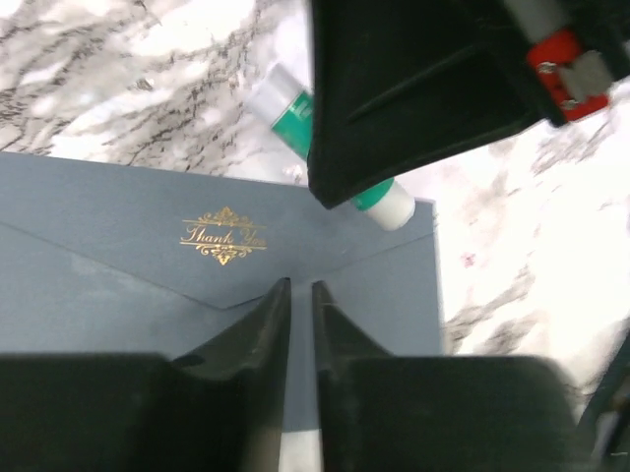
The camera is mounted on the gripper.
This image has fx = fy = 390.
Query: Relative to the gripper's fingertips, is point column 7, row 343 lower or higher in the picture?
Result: Lower
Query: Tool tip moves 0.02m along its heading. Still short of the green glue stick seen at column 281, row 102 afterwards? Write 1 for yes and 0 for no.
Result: 1
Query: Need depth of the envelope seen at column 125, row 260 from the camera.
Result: Around 0.15m
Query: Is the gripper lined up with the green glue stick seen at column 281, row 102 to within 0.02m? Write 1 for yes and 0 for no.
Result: 0
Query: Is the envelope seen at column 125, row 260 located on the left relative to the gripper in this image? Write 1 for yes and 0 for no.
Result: 1
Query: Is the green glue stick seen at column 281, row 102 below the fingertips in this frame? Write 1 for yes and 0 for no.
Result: 0
